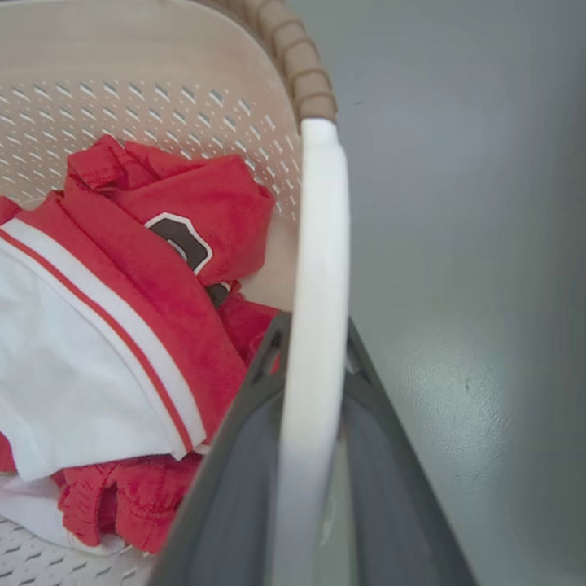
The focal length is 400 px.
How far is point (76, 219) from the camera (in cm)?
18.8
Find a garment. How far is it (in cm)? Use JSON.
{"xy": [101, 369], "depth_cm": 16.2}
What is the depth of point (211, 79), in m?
0.15
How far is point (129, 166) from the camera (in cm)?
19.5
